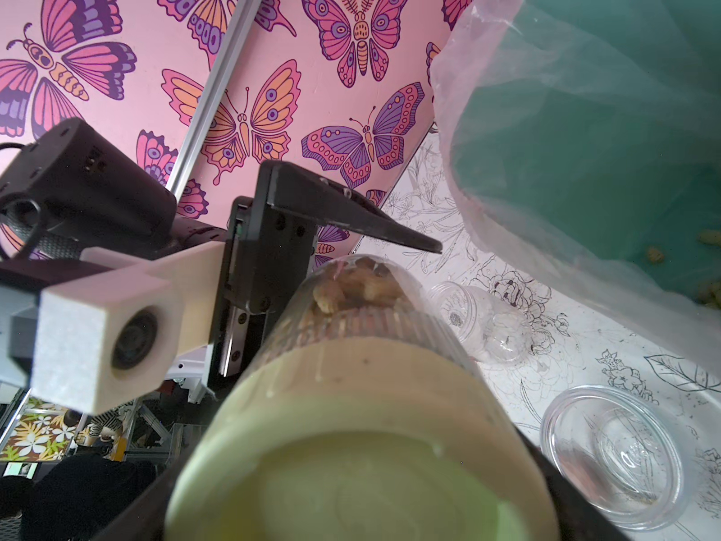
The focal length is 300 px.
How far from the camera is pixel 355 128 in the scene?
0.671 metres

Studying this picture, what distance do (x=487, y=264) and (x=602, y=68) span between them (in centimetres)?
28.6

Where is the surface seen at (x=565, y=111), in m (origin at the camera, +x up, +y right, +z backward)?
(0.092, 0.127, -0.187)

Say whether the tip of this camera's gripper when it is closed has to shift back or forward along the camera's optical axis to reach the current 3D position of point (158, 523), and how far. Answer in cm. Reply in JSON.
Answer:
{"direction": "back", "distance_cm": 3.4}

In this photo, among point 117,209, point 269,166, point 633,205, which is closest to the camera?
point 269,166

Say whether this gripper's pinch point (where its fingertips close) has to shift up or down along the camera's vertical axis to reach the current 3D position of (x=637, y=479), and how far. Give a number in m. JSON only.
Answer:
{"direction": "down", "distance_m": 0.120}

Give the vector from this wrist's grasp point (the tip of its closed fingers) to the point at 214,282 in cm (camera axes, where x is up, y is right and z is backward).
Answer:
(4.4, -7.3, -5.5)

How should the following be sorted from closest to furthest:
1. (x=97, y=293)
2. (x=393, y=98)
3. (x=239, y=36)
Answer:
(x=97, y=293)
(x=239, y=36)
(x=393, y=98)

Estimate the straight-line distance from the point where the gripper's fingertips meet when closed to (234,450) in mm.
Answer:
53

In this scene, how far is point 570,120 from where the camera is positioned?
0.629ft

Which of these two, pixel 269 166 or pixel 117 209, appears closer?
pixel 269 166

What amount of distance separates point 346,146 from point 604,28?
0.549 m

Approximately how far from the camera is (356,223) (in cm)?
13.4

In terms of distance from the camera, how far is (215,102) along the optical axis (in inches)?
21.13

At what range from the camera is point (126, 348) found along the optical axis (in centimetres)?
8.9

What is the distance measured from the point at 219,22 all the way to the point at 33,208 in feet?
1.707

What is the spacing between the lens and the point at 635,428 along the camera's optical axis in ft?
0.913

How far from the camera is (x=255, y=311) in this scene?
0.146 metres

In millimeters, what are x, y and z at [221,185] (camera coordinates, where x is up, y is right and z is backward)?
(167, -294, -638)

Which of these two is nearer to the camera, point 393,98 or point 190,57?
point 190,57

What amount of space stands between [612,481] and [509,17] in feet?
1.184

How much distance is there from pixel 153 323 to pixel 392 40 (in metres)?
0.694

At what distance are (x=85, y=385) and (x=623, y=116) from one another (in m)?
0.297

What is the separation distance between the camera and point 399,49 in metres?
0.622

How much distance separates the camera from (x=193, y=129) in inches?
21.59

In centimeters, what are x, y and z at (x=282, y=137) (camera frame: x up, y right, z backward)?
(25.9, -16.4, -62.9)

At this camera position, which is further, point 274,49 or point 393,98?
point 393,98
